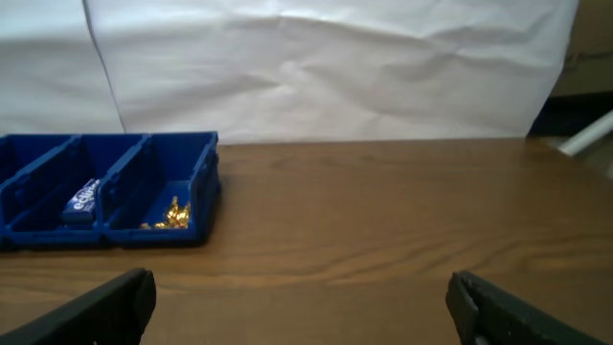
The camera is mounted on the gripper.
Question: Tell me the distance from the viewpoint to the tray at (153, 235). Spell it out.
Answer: Thirty-four centimetres

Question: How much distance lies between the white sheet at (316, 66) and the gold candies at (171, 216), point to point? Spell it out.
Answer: Thirty-four centimetres

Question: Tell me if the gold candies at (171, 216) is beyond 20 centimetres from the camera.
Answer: Yes

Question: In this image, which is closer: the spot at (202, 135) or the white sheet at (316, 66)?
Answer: The spot at (202, 135)

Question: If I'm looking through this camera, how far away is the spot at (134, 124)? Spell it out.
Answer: Fifty-seven centimetres

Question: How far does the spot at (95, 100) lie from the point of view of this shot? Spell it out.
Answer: Fifty-four centimetres

